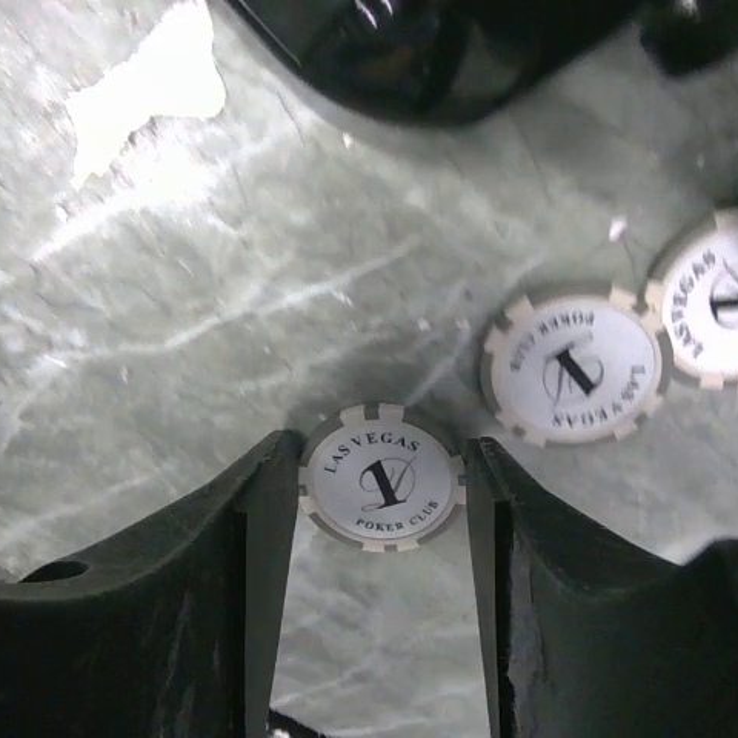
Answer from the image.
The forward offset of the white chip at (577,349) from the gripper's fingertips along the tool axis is 1.1 centimetres.
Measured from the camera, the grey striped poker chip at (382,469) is 15.3 centimetres away.
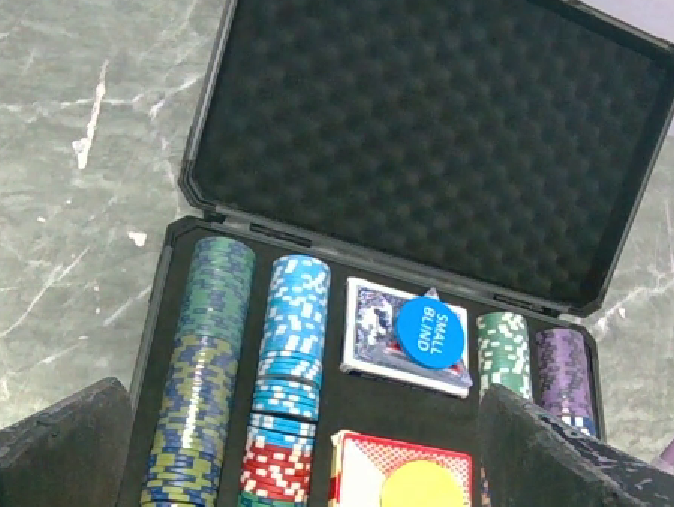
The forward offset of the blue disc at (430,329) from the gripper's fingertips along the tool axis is 17.9 centimetres.
